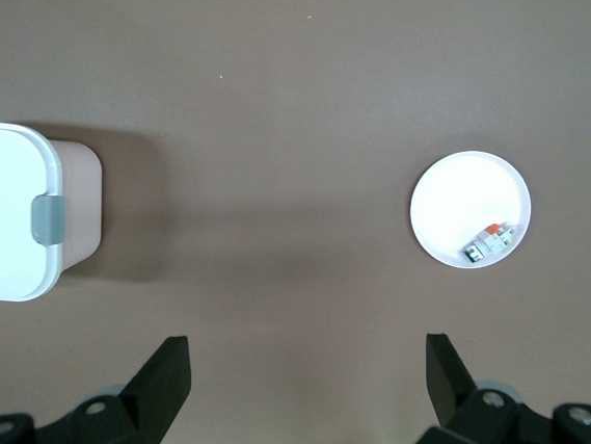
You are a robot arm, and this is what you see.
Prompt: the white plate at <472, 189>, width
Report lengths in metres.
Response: ~0.184 metres

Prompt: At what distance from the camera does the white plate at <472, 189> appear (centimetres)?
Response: ~63.0 centimetres

